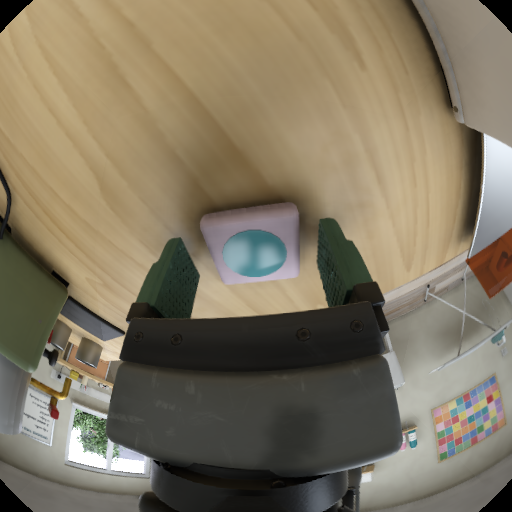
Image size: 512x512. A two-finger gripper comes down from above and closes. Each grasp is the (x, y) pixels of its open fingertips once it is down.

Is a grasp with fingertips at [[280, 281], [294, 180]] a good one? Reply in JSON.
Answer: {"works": true}

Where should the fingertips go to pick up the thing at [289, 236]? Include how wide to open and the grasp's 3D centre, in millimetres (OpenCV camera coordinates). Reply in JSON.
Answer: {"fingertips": [[198, 250], [314, 236]], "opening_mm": 82, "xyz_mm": [-1, -9, 139]}

